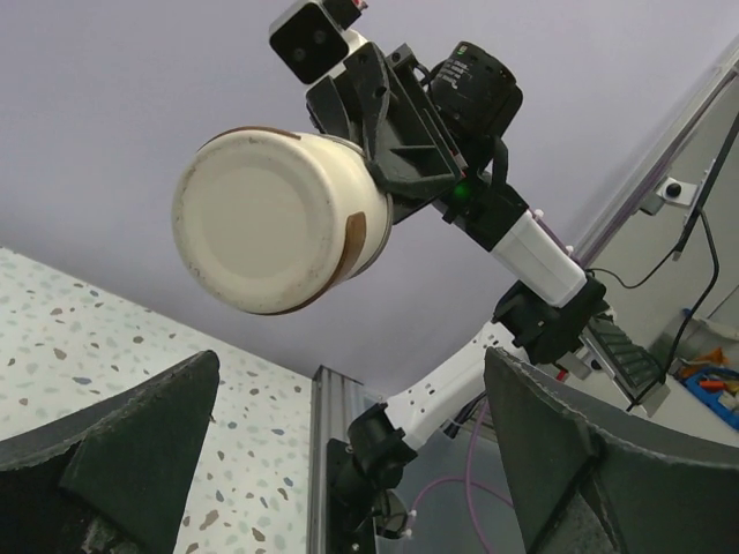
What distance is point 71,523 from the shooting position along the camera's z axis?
0.244 feet

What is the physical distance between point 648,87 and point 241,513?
865mm

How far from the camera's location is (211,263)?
0.17 metres

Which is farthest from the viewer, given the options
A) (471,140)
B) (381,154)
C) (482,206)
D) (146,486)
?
(482,206)

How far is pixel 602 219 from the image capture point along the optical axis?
80.2 centimetres

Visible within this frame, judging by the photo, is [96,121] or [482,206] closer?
[482,206]

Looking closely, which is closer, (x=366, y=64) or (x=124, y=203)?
(x=366, y=64)

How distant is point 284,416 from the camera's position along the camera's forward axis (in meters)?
0.73

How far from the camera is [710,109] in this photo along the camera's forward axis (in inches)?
28.78

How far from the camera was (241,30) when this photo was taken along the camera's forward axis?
0.66 m

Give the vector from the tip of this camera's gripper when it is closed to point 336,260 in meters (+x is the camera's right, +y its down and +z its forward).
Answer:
(-0.006, -0.032, 0.012)

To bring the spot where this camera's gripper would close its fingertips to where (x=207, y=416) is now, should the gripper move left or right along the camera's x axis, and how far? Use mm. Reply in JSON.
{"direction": "left", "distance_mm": 43}

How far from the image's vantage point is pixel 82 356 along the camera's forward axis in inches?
23.76

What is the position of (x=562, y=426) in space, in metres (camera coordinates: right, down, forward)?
(0.036, 0.028, 0.087)

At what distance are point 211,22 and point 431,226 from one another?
0.46 meters

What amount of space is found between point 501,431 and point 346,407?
0.74 meters

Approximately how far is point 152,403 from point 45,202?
2.678 feet

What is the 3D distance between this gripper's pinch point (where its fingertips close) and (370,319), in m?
0.72

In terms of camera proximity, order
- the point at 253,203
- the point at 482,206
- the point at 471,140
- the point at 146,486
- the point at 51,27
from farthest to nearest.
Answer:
the point at 51,27
the point at 482,206
the point at 471,140
the point at 253,203
the point at 146,486

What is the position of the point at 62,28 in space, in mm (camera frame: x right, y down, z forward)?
(-452, -363, 642)

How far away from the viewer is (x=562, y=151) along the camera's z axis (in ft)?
2.47

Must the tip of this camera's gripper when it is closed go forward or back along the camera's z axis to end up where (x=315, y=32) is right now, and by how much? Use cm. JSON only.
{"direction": "forward", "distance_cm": 14.2}

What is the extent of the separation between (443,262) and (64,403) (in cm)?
60.3

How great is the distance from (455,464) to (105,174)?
2.634ft

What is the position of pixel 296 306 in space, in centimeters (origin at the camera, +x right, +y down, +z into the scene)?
(-3.0, 0.9, 16.6)

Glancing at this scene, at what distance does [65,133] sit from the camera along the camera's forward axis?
0.70 m
